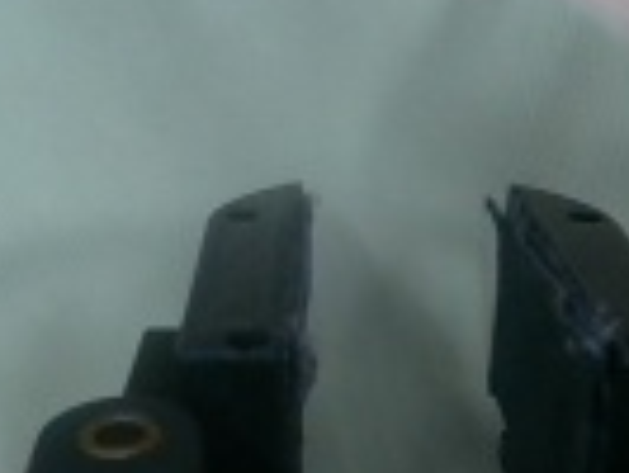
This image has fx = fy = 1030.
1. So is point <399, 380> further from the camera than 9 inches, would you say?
no
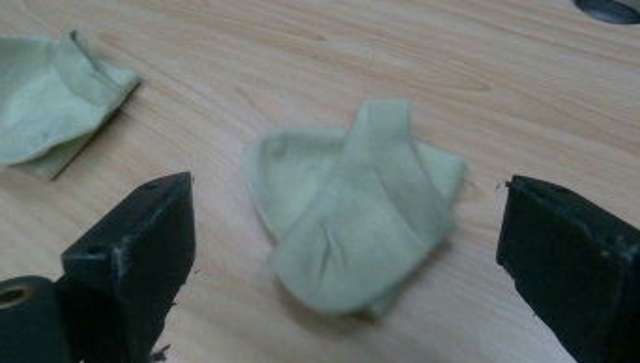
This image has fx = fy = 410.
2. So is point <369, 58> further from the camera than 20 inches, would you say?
no
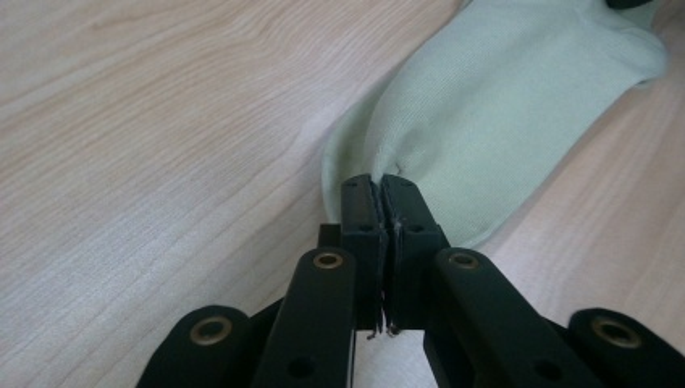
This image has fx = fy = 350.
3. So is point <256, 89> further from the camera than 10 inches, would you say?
no
